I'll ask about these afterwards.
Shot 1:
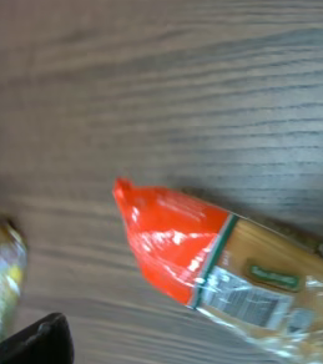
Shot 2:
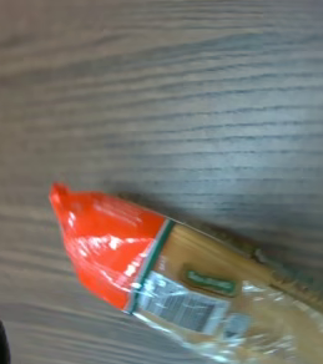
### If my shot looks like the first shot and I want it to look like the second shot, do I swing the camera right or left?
Right

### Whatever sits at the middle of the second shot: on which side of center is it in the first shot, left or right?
Right

